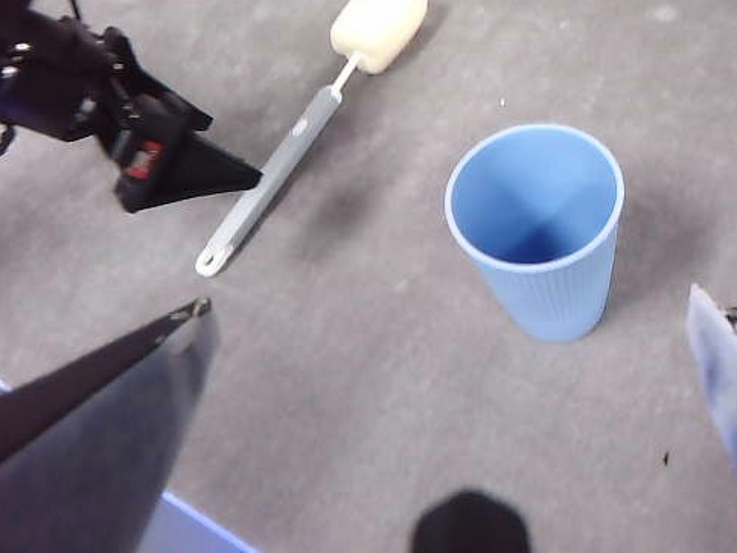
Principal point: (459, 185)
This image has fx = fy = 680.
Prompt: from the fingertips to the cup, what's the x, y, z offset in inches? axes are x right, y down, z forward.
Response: [1.5, -0.7, 9.0]

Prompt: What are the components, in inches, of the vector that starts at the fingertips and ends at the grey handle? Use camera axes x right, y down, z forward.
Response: [-6.1, 0.4, 12.9]

